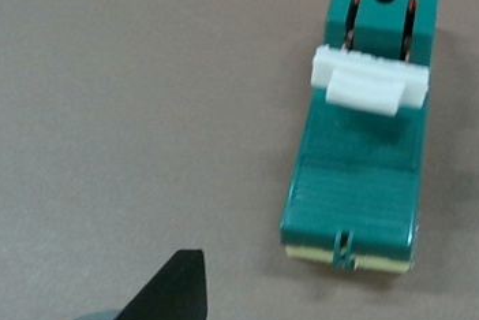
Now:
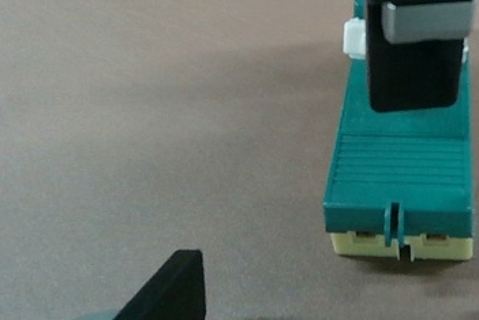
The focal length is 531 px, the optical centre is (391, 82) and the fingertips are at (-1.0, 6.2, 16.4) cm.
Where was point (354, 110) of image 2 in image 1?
[316, 129]
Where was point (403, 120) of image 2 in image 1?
[360, 146]
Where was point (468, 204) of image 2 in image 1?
[410, 237]
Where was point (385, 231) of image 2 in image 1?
[334, 254]
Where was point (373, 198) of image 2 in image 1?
[326, 223]
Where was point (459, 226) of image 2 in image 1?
[400, 255]
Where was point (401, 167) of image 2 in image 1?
[354, 195]
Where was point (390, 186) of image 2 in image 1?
[343, 213]
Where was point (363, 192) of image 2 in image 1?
[318, 215]
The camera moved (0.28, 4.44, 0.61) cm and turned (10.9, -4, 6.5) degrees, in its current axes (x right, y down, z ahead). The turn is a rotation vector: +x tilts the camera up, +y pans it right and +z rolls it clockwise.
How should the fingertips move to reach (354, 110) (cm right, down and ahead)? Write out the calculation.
Same point in image 1: (316, 129)
Lens distortion: small
With the camera's turn undone = (316, 129) rotated by (-10.9, 4, -6.5) degrees = (363, 239)
Disparity in y = 239 - 110 = 129 px
Pixels from centre = 239 - 82 = 157 px
Depth = (focal length * move down - pixels from centre * move ahead) / disparity = (531 * 4.44 - 157 * 0.61) / 129 = (2357.64 - 95.77) / 129 = 2261.87 / 129 = 17.5 cm
Right of the camera = (x - centre x) * depth / focal length = (354 - 391) * 17.5 / 531 = -1.2 cm
Down from the camera = (y - centre y) * depth / focal length = (110 - 82) * 17.5 / 531 = 0.9 cm
Offset = (right, down, depth) - fingertips = (-1.2, 0.9, 17.5) - (-1.0, 6.2, 16.4) = (-0.2, -5.3, 1.1) cm
Between the fingers? no
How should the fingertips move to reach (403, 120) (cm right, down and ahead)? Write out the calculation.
Same point in image 1: (360, 146)
Lens distortion: small
With the camera's turn undone = (360, 146) rotated by (-10.9, 4, -6.5) degrees = (410, 253)
Disparity in y = 253 - 120 = 133 px
Pixels from centre = 253 - 82 = 171 px
Depth = (focal length * move down - pixels from centre * move ahead) / disparity = (531 * 4.44 - 171 * 0.61) / 133 = (2357.64 - 104.31) / 133 = 2253.33 / 133 = 16.9 cm
Right of the camera = (x - centre x) * depth / focal length = (403 - 391) * 16.9 / 531 = 0.4 cm
Down from the camera = (y - centre y) * depth / focal length = (120 - 82) * 16.9 / 531 = 1.2 cm
Offset = (right, down, depth) - fingertips = (0.4, 1.2, 16.9) - (-1.0, 6.2, 16.4) = (1.4, -5.0, 0.5) cm
Between the fingers? no
